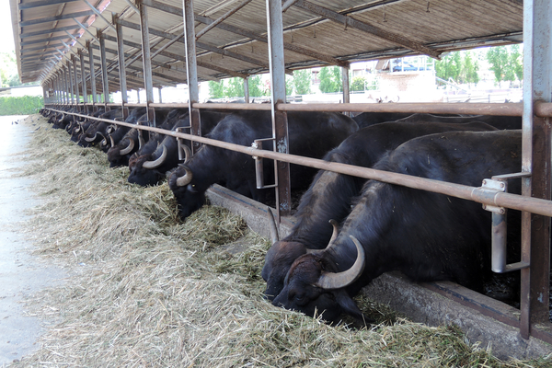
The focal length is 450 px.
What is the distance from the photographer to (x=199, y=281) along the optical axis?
3363 mm

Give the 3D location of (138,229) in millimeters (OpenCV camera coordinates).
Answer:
(-1555, 515, 5133)

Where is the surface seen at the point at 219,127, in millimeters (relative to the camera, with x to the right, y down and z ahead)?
(-858, -858, 6887)

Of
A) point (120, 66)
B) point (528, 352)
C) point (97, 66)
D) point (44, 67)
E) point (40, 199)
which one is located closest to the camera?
point (528, 352)

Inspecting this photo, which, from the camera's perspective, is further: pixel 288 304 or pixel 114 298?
pixel 114 298

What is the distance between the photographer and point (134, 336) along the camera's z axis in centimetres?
288

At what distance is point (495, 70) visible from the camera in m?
46.5

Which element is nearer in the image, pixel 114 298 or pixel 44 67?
pixel 114 298

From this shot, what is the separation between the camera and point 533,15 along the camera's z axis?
2.17m

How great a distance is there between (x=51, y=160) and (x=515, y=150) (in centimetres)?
1141

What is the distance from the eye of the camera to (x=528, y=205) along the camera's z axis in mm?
1917

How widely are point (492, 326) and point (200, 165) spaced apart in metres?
4.71

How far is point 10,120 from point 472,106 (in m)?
51.3

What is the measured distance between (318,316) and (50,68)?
1395 inches

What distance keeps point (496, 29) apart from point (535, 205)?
685cm

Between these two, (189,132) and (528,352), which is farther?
(189,132)

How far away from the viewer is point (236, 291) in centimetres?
321

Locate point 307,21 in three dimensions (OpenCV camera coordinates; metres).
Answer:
(0.62, -3.20, 8.94)

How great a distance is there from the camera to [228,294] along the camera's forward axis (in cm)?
311

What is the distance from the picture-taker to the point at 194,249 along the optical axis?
15.4ft

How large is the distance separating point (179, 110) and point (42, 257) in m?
5.81

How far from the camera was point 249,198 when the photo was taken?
639 cm

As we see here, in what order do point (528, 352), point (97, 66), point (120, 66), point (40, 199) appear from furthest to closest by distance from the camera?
1. point (97, 66)
2. point (120, 66)
3. point (40, 199)
4. point (528, 352)
